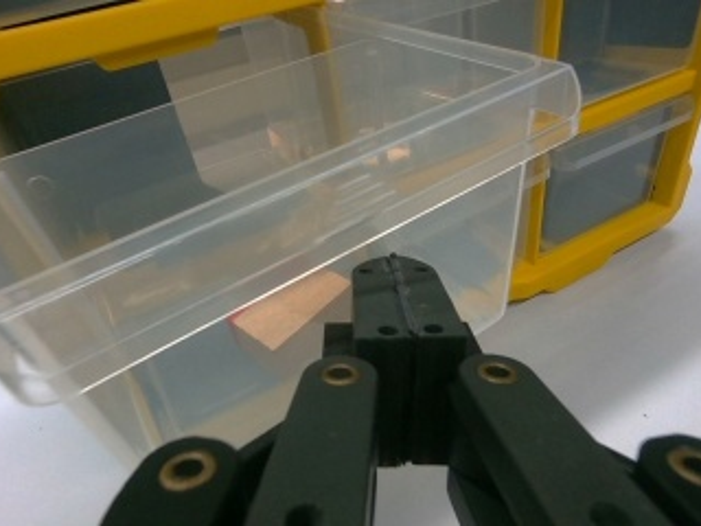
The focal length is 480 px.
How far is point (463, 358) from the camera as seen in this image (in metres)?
0.08

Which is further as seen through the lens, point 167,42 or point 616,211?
point 616,211

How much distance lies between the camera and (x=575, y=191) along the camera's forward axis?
30.2cm

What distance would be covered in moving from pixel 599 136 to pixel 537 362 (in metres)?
0.14

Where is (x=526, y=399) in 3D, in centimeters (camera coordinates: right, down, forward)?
(2.5, 2.0, 6.8)

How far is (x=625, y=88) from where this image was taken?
0.28m

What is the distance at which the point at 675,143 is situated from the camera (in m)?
0.32

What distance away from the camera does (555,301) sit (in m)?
0.32

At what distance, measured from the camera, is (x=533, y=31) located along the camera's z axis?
0.752 ft

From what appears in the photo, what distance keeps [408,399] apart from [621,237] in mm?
308

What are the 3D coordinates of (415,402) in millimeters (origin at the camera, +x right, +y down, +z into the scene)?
(11, 25, 84)

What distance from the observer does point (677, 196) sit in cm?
34.3

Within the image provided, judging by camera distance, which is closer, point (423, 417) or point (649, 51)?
point (423, 417)

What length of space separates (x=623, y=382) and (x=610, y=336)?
0.04 metres

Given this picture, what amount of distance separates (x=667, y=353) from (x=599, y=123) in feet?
0.46

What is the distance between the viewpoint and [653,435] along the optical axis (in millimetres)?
236

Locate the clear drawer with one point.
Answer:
(248,220)

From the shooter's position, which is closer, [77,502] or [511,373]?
[511,373]
